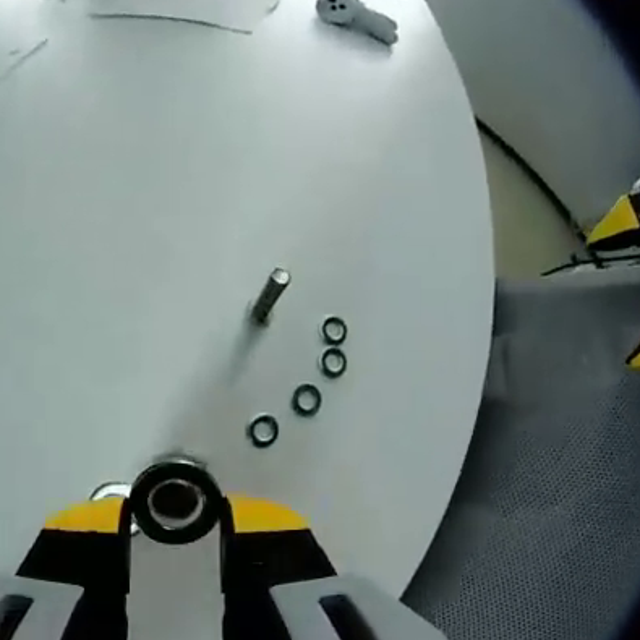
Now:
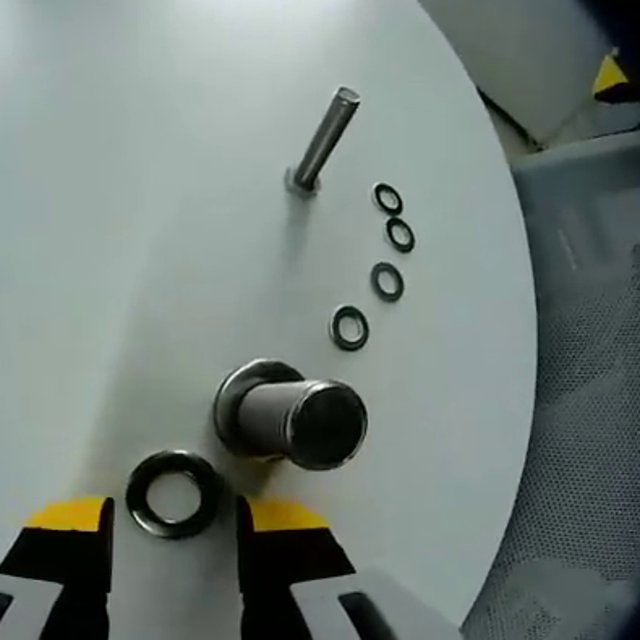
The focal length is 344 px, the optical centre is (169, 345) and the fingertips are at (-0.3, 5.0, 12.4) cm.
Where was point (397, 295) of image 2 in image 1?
[313, 411]
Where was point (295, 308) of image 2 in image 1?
[225, 411]
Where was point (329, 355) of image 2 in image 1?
[242, 447]
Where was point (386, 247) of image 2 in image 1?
[316, 371]
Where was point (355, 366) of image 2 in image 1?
[260, 459]
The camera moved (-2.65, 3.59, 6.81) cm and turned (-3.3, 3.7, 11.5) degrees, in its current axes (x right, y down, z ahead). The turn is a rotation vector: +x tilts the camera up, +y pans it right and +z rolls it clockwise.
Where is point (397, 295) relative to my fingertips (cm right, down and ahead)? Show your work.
Match in image 1: (313, 411)
Lens distortion: too large to triangulate
Depth ~ 13.4 cm
Right of the camera ~ 10.7 cm
Down from the camera ~ -2.4 cm
From the fingertips = (right, down, depth) - fingertips = (10.7, -2.4, 13.4) - (-0.3, 5.0, 12.4) = (11.0, -7.4, 1.0) cm
Would closing now pinch that exact spot? no
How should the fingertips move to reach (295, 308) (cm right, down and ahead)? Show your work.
Match in image 1: (225, 411)
Lens distortion: small
Without the rotation = (225, 411) rotated by (3.3, -3.7, -11.5) degrees = (212, 380)
Parallax in x = 212 - 295 = -83 px
Pixels from centre = 212 - 169 = 43 px
Depth = (focal length * move right - pixels from centre * move ahead) / parallax = (344 * (-2.65) - 43 * 6.81) / (-83) = (-911.6 - 292.83) / (-83) = -1204.43 / (-83) = 14.5 cm
Right of the camera ~ 5.6 cm
Down from the camera ~ -1.7 cm
From the fingertips = (right, down, depth) - fingertips = (5.6, -1.7, 14.5) - (-0.3, 5.0, 12.4) = (5.9, -6.7, 2.1) cm
Would closing now pinch that exact spot? no
